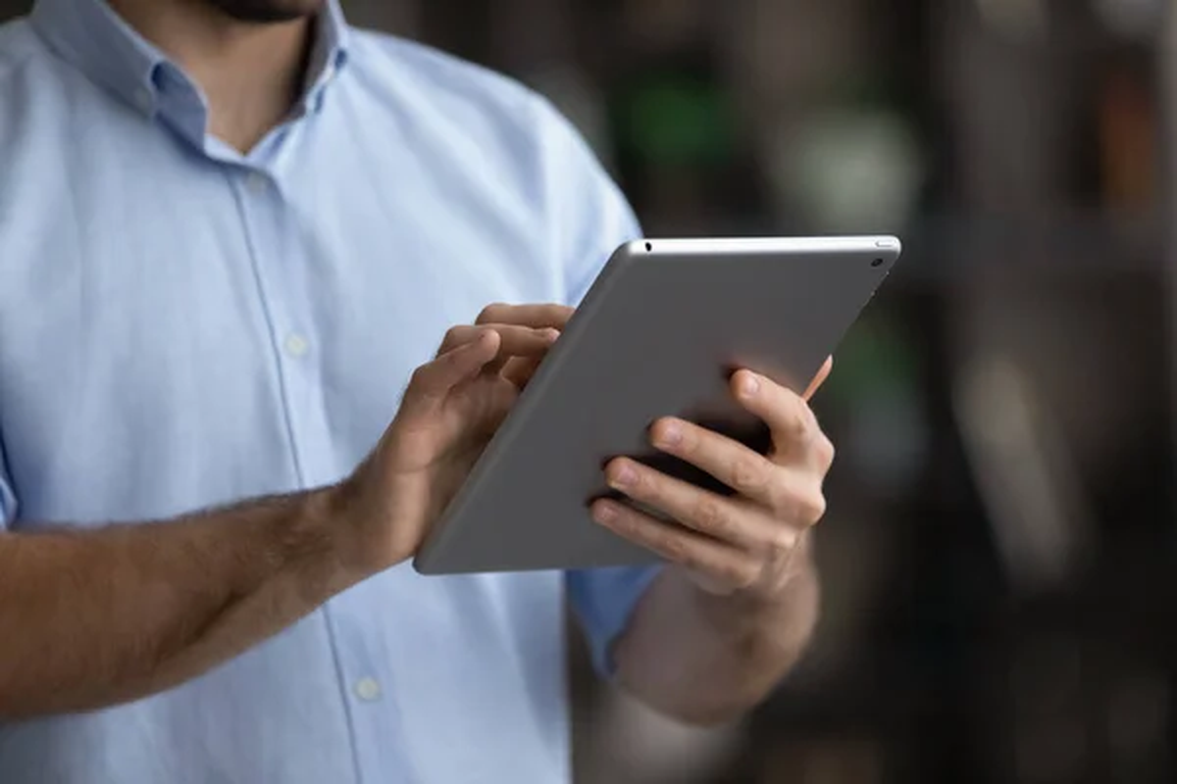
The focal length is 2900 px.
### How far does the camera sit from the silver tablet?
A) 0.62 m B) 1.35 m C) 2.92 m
B) 1.35 m

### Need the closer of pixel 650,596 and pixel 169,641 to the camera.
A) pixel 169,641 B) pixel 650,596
A) pixel 169,641

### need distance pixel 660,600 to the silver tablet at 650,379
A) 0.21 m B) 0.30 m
B) 0.30 m

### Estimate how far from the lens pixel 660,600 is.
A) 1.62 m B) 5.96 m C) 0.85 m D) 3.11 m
A) 1.62 m

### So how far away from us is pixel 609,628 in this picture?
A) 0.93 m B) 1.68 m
B) 1.68 m

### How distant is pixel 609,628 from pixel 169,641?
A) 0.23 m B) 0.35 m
B) 0.35 m

